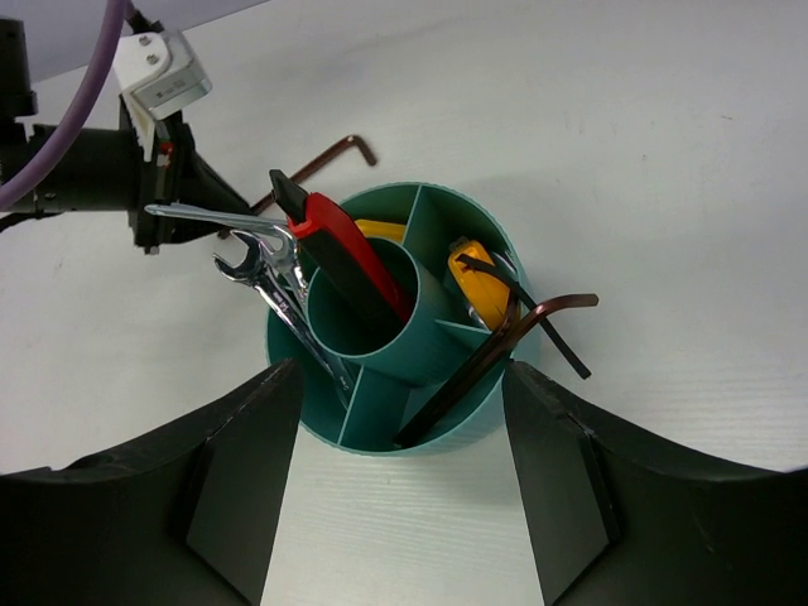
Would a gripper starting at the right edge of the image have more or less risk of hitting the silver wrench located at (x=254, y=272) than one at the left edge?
less
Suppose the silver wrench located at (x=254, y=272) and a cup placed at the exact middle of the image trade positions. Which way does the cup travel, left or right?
left
